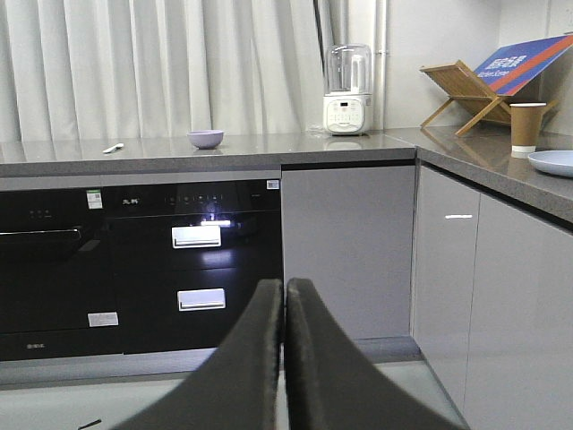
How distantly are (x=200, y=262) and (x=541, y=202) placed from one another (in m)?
1.07

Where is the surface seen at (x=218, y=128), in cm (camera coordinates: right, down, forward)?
(-31.7, -33.7, 207.4)

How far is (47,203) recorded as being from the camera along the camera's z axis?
4.633 ft

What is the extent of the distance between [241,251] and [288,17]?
1089 millimetres

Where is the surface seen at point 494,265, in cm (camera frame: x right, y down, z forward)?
(47.9, 14.9, 103.6)

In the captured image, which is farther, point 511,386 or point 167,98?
point 167,98

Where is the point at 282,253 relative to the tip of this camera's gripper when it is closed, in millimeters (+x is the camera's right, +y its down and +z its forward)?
(-13, 156, 1448)

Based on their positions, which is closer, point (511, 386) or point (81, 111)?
point (511, 386)

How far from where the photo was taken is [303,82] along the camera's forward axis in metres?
2.06

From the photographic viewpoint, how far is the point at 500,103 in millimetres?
1607

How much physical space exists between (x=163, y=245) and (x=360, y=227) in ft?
2.23

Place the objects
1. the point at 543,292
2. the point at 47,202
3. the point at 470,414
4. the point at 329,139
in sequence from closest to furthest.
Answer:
the point at 543,292
the point at 470,414
the point at 47,202
the point at 329,139

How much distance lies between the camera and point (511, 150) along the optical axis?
4.119 ft

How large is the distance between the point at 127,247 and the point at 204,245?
0.26 metres

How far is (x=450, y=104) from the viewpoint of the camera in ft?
6.79

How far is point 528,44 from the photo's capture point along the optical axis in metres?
1.74

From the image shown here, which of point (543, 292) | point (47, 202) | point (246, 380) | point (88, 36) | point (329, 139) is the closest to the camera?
point (246, 380)

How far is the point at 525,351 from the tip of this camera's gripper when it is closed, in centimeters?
98.0

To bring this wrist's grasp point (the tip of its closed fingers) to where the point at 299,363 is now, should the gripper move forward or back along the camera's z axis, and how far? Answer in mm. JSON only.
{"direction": "back", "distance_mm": 34}

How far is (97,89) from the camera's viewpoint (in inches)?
79.04

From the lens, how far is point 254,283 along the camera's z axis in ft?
5.22

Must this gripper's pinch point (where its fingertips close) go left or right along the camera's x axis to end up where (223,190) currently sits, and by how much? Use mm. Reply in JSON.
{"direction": "left", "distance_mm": 211}

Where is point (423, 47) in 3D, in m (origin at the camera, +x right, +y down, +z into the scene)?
(0.611, -0.689, 2.012)

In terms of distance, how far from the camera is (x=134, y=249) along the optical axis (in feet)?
5.01

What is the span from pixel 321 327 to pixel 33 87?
88.84 inches

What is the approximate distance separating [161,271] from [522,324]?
3.647ft

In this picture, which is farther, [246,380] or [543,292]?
[543,292]
